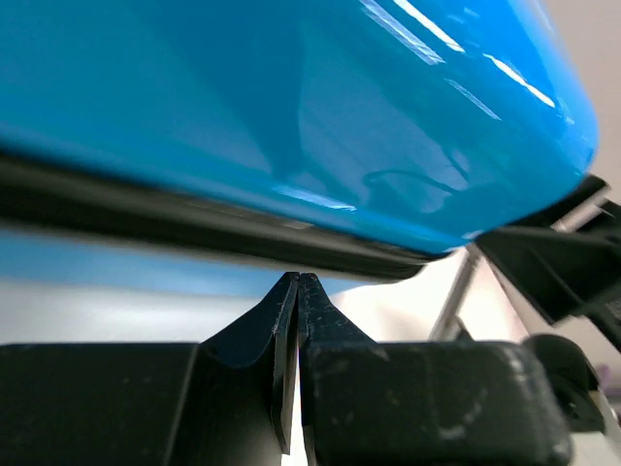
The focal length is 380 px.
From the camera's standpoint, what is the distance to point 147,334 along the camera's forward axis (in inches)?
9.01

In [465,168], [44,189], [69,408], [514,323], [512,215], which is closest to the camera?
[69,408]

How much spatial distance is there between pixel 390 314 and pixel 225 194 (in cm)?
30.9

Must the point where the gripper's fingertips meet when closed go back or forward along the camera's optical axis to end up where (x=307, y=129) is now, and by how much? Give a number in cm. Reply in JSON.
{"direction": "back", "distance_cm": 2.4}

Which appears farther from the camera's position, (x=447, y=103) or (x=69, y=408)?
(x=447, y=103)

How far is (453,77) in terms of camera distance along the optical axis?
119 mm

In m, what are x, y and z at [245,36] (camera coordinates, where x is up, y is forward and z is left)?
(0.051, 0.096, 0.017)

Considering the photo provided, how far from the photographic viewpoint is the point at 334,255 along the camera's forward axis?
7.54 inches

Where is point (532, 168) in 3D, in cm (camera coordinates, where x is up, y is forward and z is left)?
(3.0, 16.2, -9.5)

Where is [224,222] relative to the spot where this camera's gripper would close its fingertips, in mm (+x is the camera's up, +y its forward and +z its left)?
(23, 5, 30)

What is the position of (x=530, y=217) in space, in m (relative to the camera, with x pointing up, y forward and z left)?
(0.016, 0.296, -0.170)

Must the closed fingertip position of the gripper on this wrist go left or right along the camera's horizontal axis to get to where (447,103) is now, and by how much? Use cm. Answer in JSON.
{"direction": "right", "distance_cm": 5.1}

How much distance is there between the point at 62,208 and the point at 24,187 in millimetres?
12

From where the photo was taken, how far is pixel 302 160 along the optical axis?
0.138 meters

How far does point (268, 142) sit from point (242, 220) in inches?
1.66

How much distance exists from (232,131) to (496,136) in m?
0.098

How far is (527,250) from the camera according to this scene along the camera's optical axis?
0.796 feet

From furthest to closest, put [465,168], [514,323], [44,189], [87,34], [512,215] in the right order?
1. [514,323]
2. [512,215]
3. [465,168]
4. [44,189]
5. [87,34]

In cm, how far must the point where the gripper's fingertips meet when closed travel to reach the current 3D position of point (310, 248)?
3.5

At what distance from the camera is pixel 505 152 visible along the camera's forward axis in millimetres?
152

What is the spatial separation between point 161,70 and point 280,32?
1.29 inches

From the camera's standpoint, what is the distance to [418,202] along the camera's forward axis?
175 millimetres

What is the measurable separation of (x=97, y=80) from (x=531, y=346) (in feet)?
1.381

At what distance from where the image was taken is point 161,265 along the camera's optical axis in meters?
0.198

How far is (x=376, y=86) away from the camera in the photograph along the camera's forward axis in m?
0.116

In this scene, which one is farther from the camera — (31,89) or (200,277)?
(200,277)

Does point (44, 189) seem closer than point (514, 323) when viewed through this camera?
Yes
